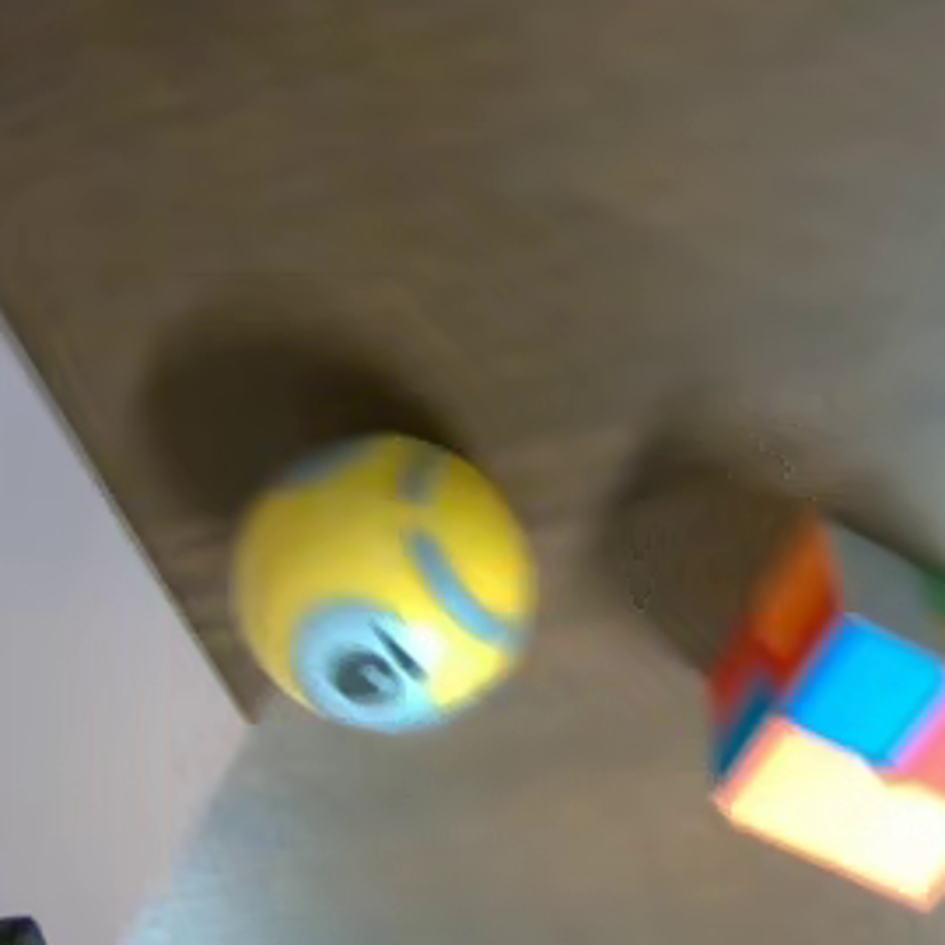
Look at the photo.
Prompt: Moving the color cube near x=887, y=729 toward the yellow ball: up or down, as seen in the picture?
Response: up

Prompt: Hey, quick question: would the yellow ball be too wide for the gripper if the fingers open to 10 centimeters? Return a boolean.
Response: false

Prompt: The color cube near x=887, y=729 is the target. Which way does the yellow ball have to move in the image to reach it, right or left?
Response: right

